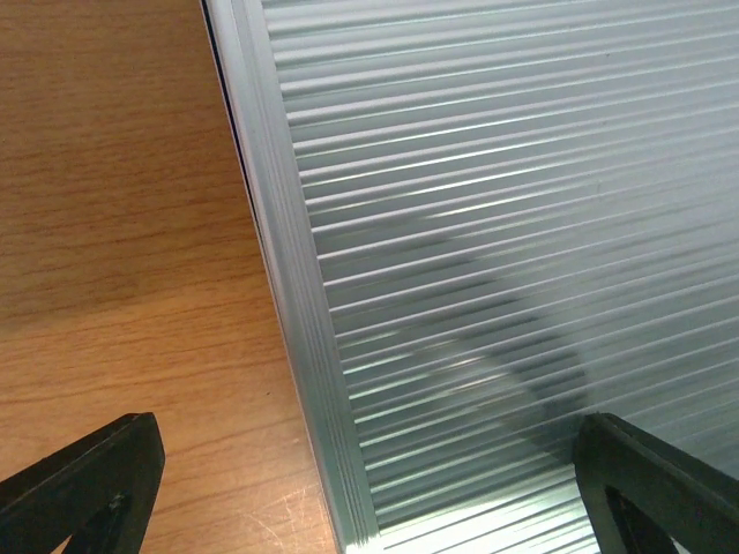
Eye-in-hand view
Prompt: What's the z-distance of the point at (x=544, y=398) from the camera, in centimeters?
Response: 9.2

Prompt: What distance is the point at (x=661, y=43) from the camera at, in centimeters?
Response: 8.9

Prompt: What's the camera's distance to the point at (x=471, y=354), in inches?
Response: 3.4

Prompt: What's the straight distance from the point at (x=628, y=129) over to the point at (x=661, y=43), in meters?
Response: 0.019

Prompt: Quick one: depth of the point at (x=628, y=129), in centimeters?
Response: 8.9

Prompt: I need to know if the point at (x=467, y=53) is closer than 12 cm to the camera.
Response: yes

